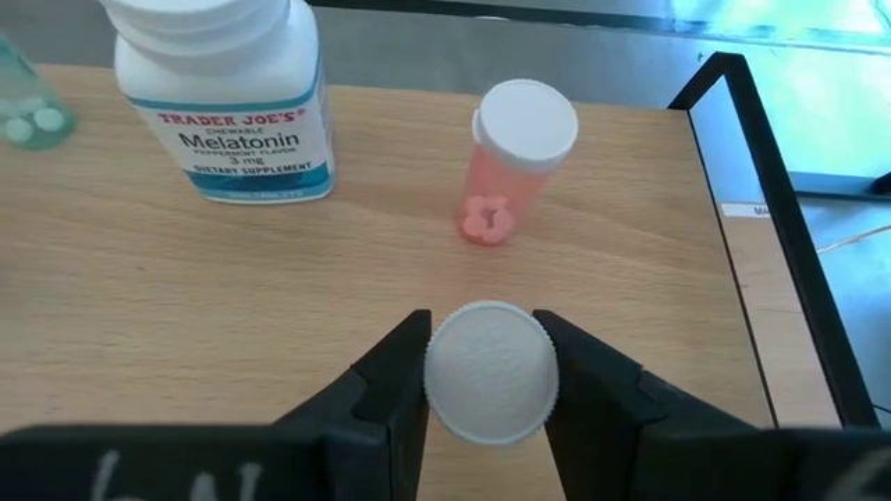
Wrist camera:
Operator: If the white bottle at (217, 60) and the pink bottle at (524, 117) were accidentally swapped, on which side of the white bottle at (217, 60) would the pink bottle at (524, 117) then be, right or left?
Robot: Left
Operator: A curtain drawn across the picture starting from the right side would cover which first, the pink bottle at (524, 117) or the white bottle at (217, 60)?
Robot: The pink bottle
